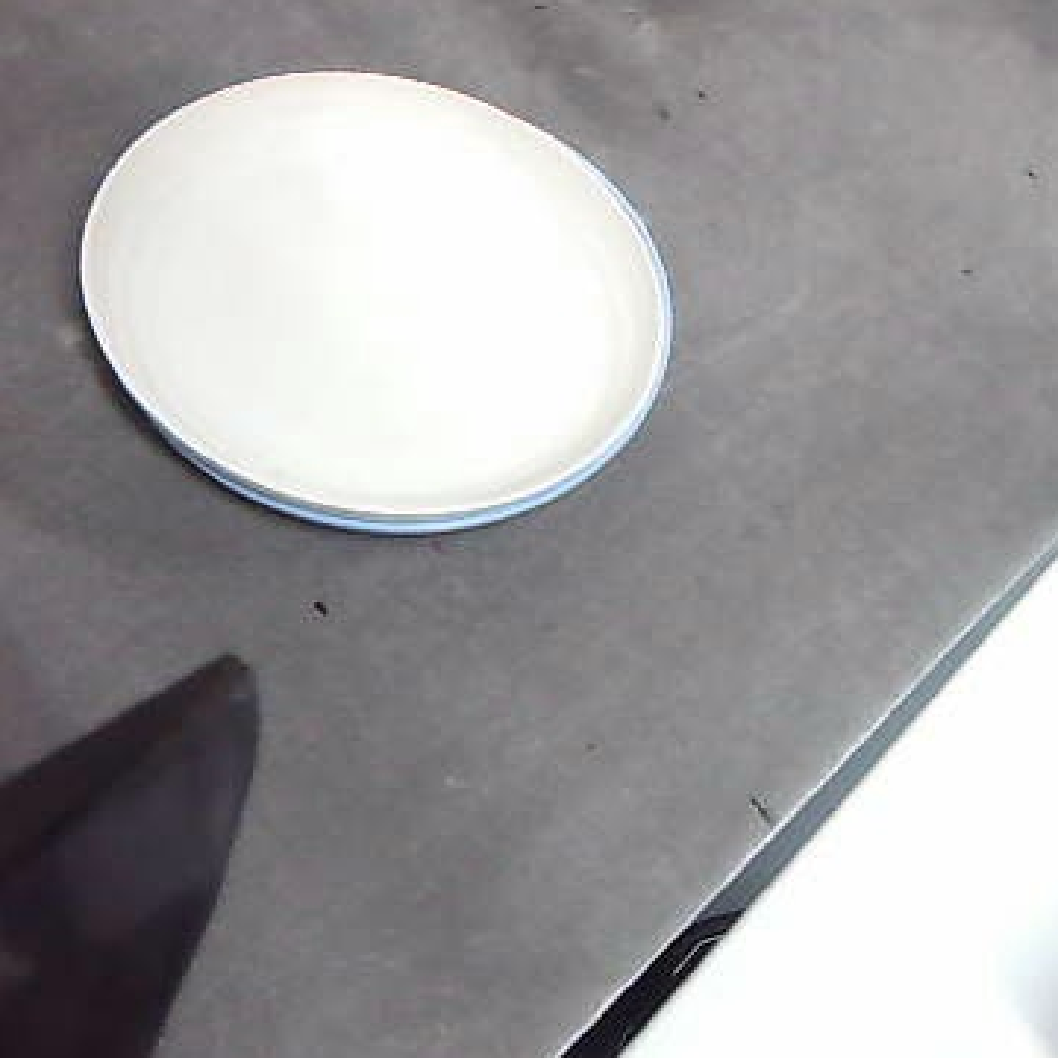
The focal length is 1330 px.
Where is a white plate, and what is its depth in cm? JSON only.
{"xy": [377, 298], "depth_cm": 50.3}
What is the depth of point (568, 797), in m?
0.426
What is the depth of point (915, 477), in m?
0.533
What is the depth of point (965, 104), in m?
0.670
